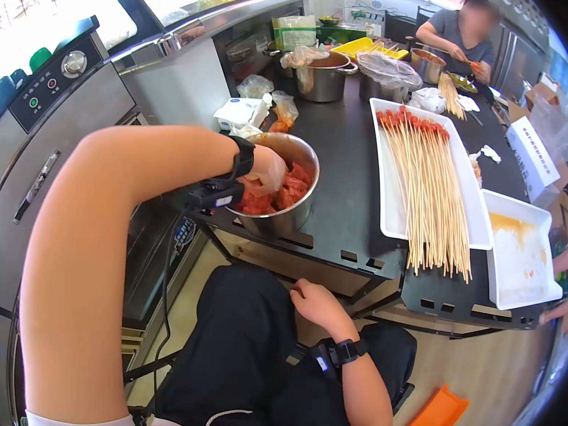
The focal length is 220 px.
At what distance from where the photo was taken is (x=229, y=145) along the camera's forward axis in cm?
22.1

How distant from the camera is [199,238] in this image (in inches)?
31.19

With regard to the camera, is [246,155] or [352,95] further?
[352,95]

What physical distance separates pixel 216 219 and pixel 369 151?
38.1cm

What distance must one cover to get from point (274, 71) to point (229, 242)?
684mm

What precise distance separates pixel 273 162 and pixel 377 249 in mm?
227

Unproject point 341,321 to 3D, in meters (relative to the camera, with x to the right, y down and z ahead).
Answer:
(0.089, 0.160, 0.294)

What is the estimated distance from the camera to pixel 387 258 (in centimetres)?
34.6

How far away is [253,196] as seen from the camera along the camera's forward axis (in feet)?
1.130

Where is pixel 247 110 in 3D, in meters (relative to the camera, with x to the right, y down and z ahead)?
(-0.085, -0.251, 0.497)

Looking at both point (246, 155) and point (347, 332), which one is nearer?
point (246, 155)

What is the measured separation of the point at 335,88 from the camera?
556mm

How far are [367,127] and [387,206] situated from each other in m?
0.277

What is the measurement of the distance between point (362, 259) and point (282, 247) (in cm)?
13.7

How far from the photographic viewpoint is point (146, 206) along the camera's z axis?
930 mm

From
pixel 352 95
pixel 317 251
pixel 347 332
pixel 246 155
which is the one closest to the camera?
pixel 246 155

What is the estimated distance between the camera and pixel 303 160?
0.364 m

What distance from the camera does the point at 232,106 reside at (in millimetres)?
512

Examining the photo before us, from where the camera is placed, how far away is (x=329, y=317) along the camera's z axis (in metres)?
0.302

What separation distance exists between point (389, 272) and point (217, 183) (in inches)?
11.81

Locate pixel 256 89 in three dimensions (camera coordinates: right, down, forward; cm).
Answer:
(-7.2, -35.5, 56.7)

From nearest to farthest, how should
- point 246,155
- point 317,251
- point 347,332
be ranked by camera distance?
1. point 246,155
2. point 347,332
3. point 317,251
